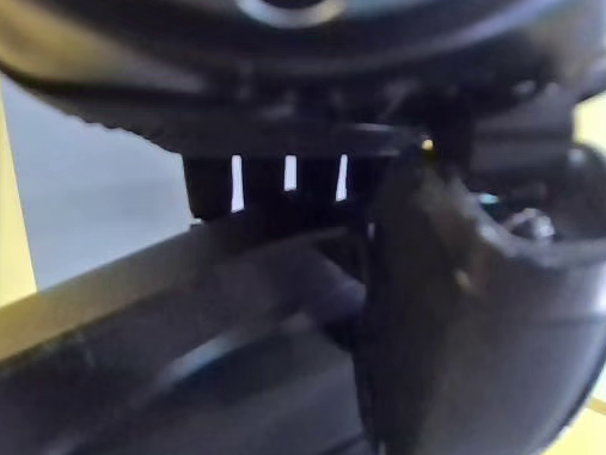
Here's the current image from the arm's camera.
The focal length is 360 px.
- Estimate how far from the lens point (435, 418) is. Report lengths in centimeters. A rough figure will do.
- Estimated at 6 centimeters.
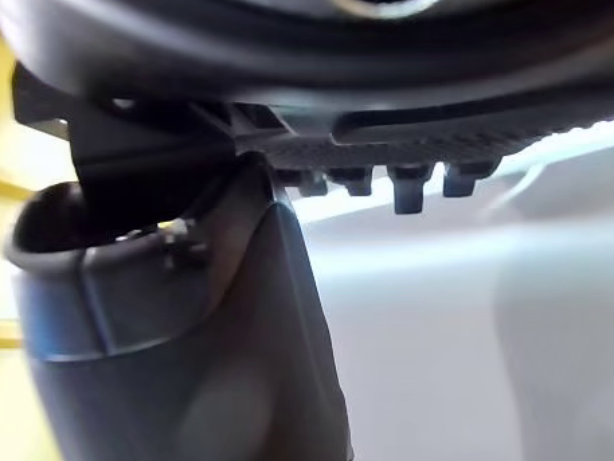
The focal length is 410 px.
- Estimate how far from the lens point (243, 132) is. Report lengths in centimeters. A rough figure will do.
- Estimated at 7 centimeters.
